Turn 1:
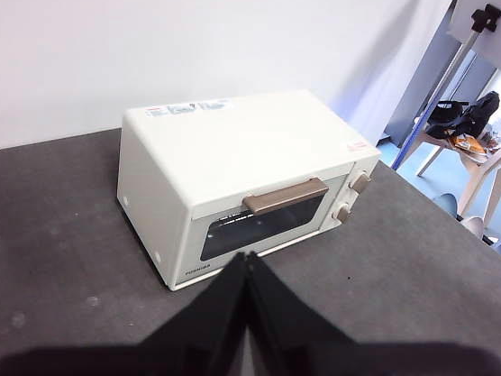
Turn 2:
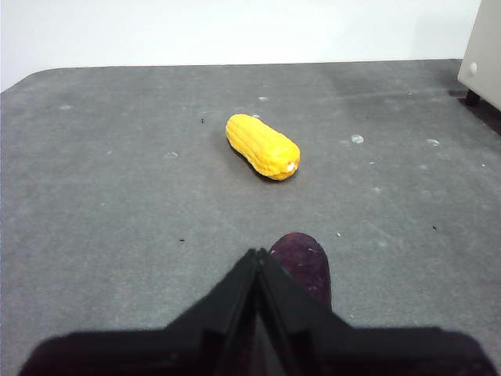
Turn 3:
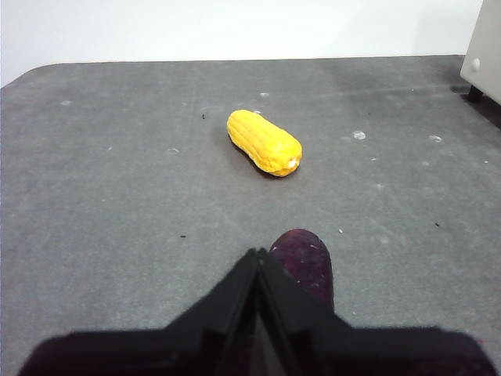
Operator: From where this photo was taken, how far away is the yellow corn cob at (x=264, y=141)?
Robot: 36.1 centimeters
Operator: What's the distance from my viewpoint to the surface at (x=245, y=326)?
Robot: 9.7 centimeters
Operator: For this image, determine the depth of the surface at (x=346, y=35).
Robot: 71.5 centimeters
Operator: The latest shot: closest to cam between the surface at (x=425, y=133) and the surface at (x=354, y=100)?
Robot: the surface at (x=425, y=133)
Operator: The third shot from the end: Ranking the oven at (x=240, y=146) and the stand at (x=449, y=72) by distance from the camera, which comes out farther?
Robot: the stand
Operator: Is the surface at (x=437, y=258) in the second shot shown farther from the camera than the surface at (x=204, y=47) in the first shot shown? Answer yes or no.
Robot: no
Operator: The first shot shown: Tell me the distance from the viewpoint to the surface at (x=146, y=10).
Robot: 73.6 centimeters
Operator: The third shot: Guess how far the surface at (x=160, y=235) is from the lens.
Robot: 30.3 centimeters
